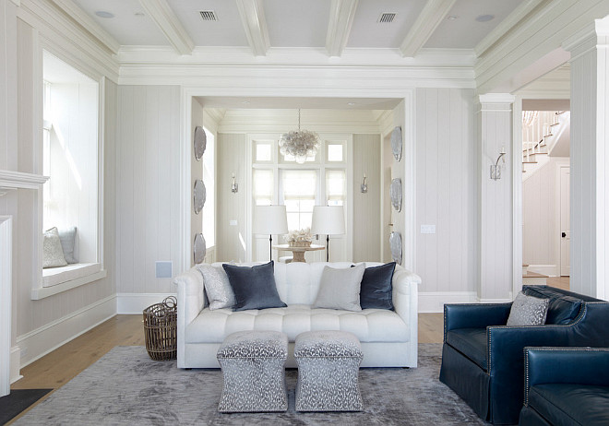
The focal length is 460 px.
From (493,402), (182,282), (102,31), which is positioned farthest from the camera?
(102,31)

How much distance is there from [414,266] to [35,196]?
166 inches

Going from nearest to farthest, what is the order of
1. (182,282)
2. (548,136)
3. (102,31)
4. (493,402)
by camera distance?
1. (493,402)
2. (182,282)
3. (102,31)
4. (548,136)

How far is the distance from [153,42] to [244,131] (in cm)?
334

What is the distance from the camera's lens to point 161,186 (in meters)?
5.68

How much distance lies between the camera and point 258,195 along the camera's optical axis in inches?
344

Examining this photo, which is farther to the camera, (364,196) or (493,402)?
(364,196)

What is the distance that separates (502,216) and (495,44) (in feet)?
6.66

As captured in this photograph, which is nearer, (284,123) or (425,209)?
(425,209)

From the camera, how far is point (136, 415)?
111 inches

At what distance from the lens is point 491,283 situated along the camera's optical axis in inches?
224

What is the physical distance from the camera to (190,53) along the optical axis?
18.3 feet

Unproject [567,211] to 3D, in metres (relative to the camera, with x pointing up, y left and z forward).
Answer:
(0.03, -5.08, 8.84)

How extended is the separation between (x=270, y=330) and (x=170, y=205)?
2809 mm

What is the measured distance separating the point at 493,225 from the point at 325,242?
11.6 ft

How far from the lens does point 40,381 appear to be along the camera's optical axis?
3.40m

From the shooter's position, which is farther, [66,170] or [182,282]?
[66,170]

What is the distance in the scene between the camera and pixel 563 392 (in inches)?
83.8

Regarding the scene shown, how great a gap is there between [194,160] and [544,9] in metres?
4.13

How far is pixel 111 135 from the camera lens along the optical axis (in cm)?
552

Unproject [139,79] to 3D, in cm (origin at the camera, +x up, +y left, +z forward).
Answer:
(166, 205, 569)

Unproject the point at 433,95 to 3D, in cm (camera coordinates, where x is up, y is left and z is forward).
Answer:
(149, -163, 580)

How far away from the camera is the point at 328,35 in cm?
504
